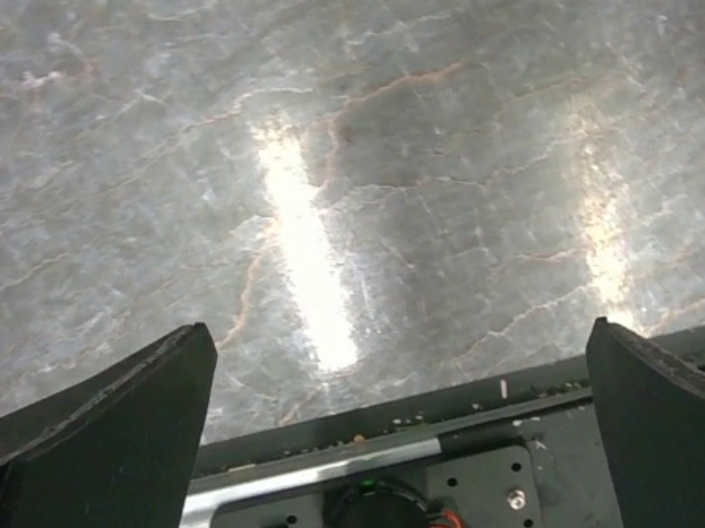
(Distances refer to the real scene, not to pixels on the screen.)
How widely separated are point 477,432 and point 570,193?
155mm

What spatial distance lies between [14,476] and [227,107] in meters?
0.318

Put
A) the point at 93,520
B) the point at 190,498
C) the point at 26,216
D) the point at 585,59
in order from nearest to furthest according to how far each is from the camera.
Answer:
the point at 93,520, the point at 585,59, the point at 26,216, the point at 190,498

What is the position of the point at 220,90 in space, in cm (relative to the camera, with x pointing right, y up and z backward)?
(-7.1, 9.4, -37.2)

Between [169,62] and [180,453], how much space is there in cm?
28.7

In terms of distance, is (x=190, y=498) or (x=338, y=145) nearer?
(x=338, y=145)

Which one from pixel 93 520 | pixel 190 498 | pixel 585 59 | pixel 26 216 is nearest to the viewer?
pixel 93 520

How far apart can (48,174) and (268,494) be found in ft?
0.744

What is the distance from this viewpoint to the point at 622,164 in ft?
1.232

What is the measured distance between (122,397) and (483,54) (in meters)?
0.311

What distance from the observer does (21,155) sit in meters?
0.384

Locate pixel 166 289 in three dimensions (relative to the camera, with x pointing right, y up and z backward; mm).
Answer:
(-105, -14, -399)

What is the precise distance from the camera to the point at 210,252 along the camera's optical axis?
39.3 centimetres

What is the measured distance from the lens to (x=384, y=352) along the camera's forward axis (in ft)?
1.327

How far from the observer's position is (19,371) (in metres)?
0.413

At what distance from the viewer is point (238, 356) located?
40.8cm

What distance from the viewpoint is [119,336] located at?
0.406m

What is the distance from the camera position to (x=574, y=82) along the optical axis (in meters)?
0.366

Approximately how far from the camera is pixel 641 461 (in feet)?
0.373

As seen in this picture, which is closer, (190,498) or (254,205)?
(254,205)

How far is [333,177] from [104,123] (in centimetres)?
12.6

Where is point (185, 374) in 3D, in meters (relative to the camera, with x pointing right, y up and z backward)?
(-0.031, -0.021, -0.131)
